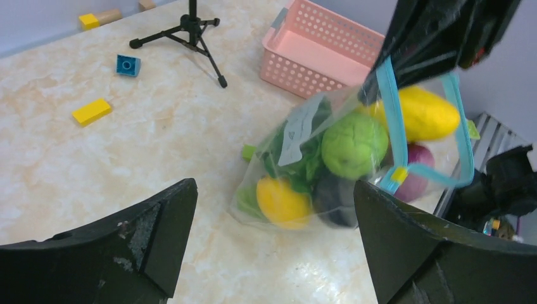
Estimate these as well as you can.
Identify the direction, left or right, in which the yellow lemon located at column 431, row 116 must move to be horizontally centred in the picture.
left
Looking through the camera, how would the yellow lemon located at column 431, row 116 have to move, left/right, up/down and forward/back, to end up at the food located at column 284, row 204? Round it.
left: 12 cm, down: 9 cm, forward: 8 cm
